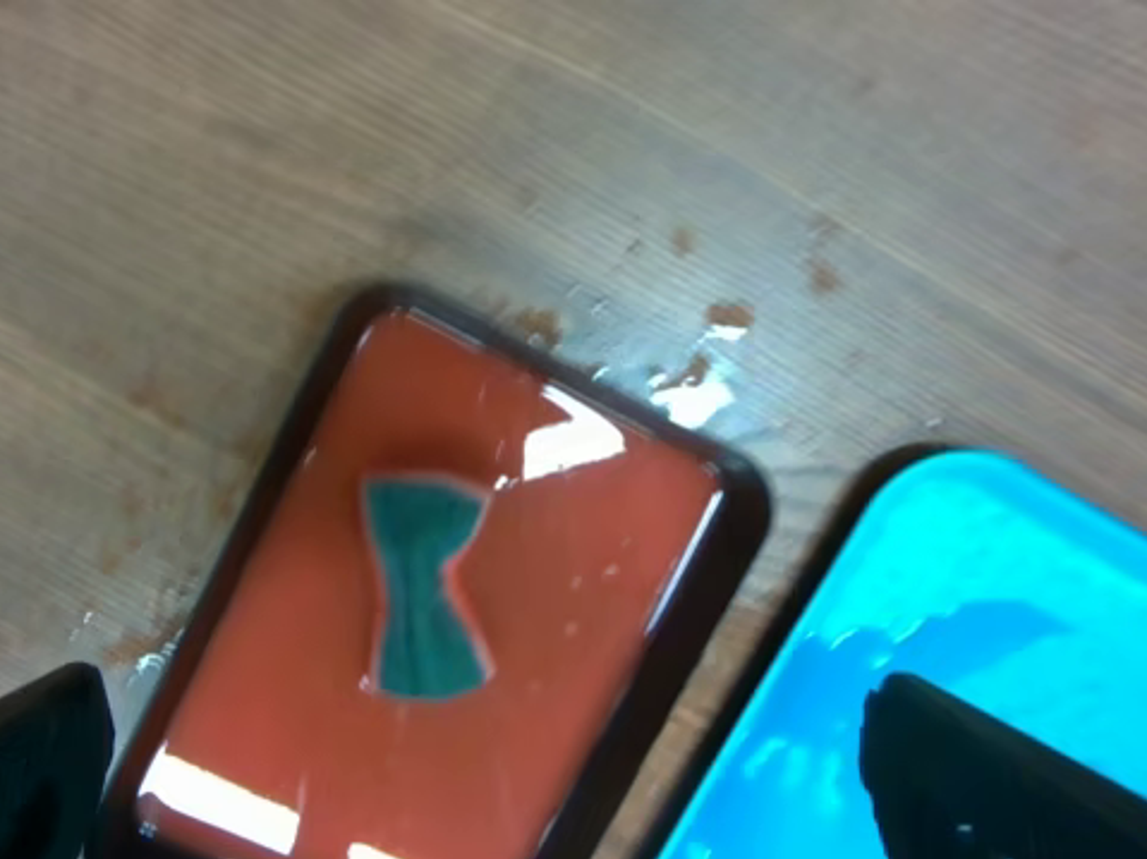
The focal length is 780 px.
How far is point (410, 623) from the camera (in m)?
0.313
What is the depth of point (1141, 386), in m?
0.353
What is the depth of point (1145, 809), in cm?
6.3
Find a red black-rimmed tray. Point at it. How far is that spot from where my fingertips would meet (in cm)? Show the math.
Where the fingertips would meet: pixel (483, 708), depth ≈ 9.5 cm
Red black-rimmed tray: pixel (439, 431), depth ≈ 32.9 cm
Ahead = object depth - fingertip depth = 32.9 - 9.5 = 23.4 cm
Right of the fingertips ≈ -2.1 cm
Down from the fingertips ≈ -3.4 cm
Distance = sqrt(ahead^2 + right^2 + down^2) = sqrt(23.4^2 + (-2.1)^2 + (-3.4)^2) = 23.7 cm
